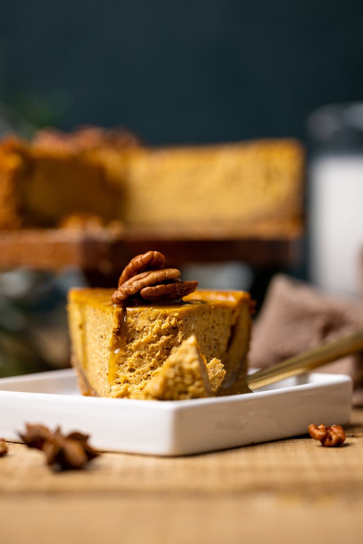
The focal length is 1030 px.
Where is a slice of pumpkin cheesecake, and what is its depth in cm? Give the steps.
Position in the image: (152, 328)
Opposite edges: (70, 340), (249, 315)
Size in pixels = sqrt((249 - 70)**2 + (340 - 315)**2) = 181 px
Physical size ~ 8.6 cm
Depth = focal length * physical size / size in pixels = 1030 * 8.6 / 181 = 48.9 cm
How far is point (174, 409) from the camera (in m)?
0.435
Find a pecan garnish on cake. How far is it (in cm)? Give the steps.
Position in the image: (151, 280)
Opposite edges: (119, 280), (197, 282)
Size in pixels = sqrt((197 - 119)**2 + (282 - 280)**2) = 78 px
Physical size ~ 3.7 cm
Depth = focal length * physical size / size in pixels = 1030 * 3.7 / 78 = 48.9 cm
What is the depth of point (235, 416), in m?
0.456
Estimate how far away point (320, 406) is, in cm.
49.6
